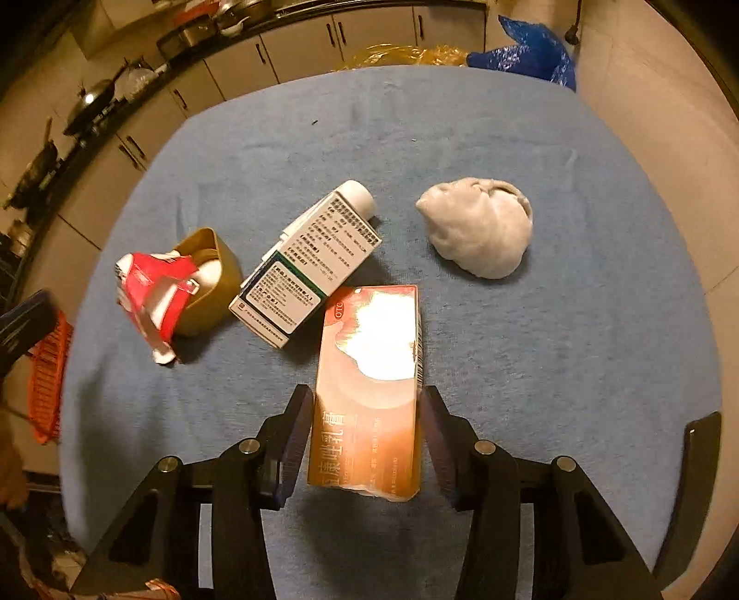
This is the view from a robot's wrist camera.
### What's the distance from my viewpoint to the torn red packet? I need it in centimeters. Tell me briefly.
Roughly 14.6 cm from the viewpoint.

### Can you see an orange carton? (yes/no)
yes

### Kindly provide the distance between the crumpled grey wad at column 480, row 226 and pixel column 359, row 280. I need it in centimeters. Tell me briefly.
Around 7.9 cm.

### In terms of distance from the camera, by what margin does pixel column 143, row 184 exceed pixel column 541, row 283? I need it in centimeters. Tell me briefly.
by 13.6 cm

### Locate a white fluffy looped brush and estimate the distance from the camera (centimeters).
I can't find the white fluffy looped brush in this picture.

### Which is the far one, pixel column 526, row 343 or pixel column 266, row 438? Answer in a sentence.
Pixel column 526, row 343 is farther.

